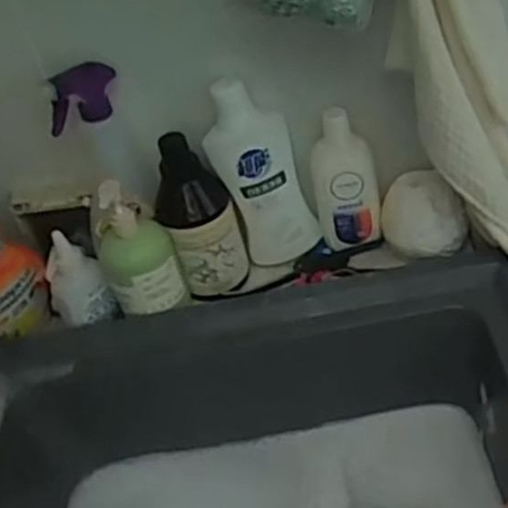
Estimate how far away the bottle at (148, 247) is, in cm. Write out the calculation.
Edge pixels: (110, 179), (156, 313)
Physical span ≈ 15.5 cm
Apparent span = sqrt((156 - 110)^2 + (313 - 179)^2) = 142 px
Focal length ≈ 720 px
Distance = focal length * physical span / apparent span = 720 * 15.5 / 142 = 78.6 cm
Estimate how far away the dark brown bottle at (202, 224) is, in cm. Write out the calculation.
Edge pixels: (159, 137), (232, 291)
Physical span ≈ 19.6 cm
Apparent span = sqrt((232 - 159)^2 + (291 - 137)^2) = 170 px
Distance = focal length * physical span / apparent span = 720 * 19.6 / 170 = 83.0 cm
